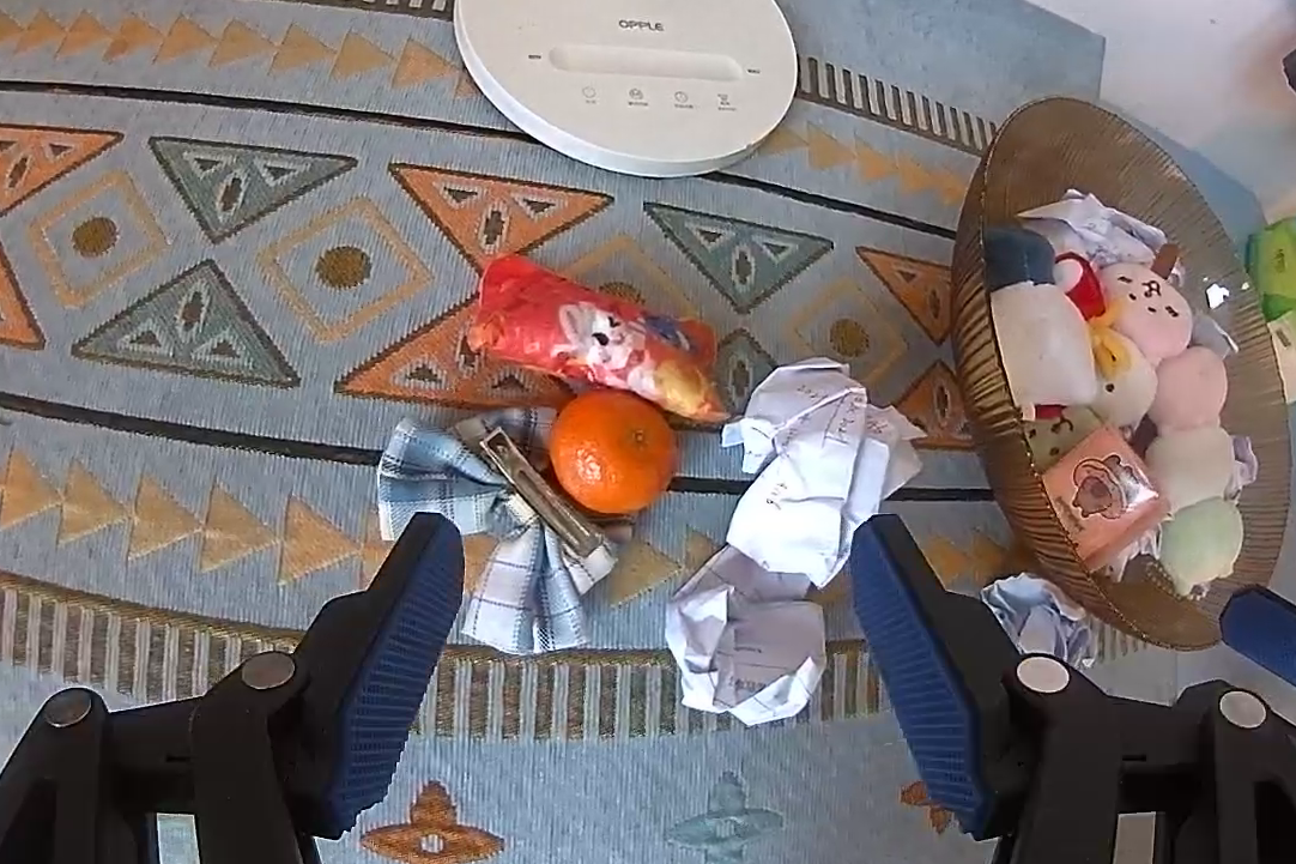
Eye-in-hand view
Teleop here, how wide is the orange-red snack packet seen at <534, 316> so I can set the jaws?
Roughly 2.9 cm.
I'd like to know the distance between the ribbed gold plate seen at <1060, 143> and the orange-red snack packet seen at <534, 316>.
Roughly 27.1 cm.
Let me know the length of the orange-red snack packet seen at <534, 316>.
Roughly 7.8 cm.
